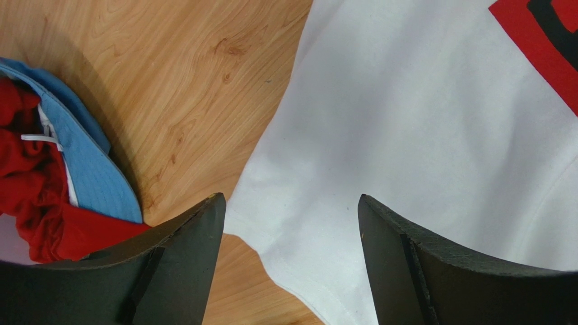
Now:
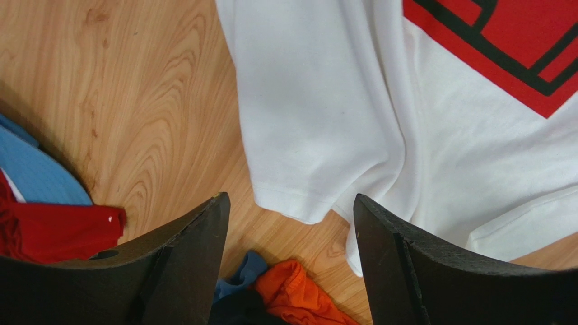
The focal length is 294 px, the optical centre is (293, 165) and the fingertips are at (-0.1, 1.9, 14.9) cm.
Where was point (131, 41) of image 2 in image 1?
[258, 87]
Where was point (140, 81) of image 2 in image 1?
[249, 131]
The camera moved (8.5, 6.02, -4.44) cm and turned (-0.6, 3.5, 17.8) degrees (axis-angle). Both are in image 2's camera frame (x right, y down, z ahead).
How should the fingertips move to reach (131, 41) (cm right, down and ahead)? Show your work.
In image 1: (258, 87)
Lens distortion: small
With the camera's turn undone = (258, 87) rotated by (0.6, -3.5, -17.8) degrees = (217, 100)
Disparity in x = 217 - 131 = 86 px
Pixels from centre = 217 - 293 = -76 px
Depth = (focal length * move right - pixels from centre * move ahead) / disparity = (294 * 8.5 - (-76) * (-4.44)) / 86 = (2499 - 337.44) / 86 = 2161.56 / 86 = 25.1 cm
Right of the camera ~ -14.0 cm
Down from the camera ~ -10.7 cm
From the fingertips = (right, down, depth) - fingertips = (-14.0, -10.7, 25.1) - (-0.1, 1.9, 14.9) = (-13.9, -12.6, 10.2) cm
Between the fingers? no
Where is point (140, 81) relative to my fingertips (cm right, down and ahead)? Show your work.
In image 1: (249, 131)
Lens distortion: small
With the camera's turn undone = (249, 131) rotated by (0.6, -3.5, -17.8) degrees = (222, 146)
Disparity in x = 222 - 140 = 82 px
Pixels from centre = 222 - 293 = -71 px
Depth = (focal length * move right - pixels from centre * move ahead) / disparity = (294 * 8.5 - (-71) * (-4.44)) / 82 = (2499 - 315.24) / 82 = 2183.76 / 82 = 26.6 cm
Right of the camera ~ -14.0 cm
Down from the camera ~ -7.6 cm
From the fingertips = (right, down, depth) - fingertips = (-14.0, -7.6, 26.6) - (-0.1, 1.9, 14.9) = (-13.9, -9.5, 11.7) cm
Between the fingers? no
